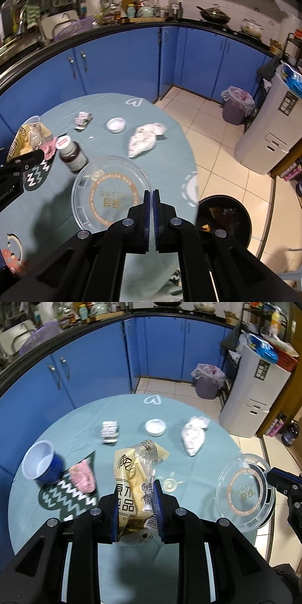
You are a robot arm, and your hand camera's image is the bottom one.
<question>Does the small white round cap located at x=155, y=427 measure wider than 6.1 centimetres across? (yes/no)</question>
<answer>No.</answer>
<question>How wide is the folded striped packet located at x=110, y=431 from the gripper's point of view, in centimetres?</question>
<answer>~3.8 centimetres.</answer>
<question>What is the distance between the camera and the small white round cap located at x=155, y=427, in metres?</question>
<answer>~0.293 metres.</answer>
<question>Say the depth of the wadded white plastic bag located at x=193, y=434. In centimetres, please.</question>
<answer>~26.2 centimetres.</answer>
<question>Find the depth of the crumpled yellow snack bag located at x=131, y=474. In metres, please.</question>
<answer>~0.100 metres.</answer>
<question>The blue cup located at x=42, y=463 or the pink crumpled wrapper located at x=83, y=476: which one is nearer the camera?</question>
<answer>The pink crumpled wrapper.</answer>
